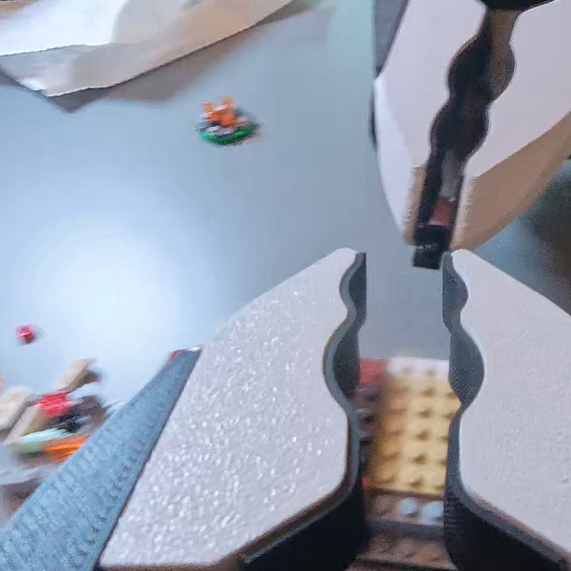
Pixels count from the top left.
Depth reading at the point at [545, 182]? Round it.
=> roughly 15cm
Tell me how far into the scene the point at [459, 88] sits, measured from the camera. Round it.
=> roughly 18cm
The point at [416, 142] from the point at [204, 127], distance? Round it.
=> roughly 22cm
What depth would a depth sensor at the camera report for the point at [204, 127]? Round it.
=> roughly 36cm
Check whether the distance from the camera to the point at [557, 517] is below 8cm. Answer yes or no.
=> yes
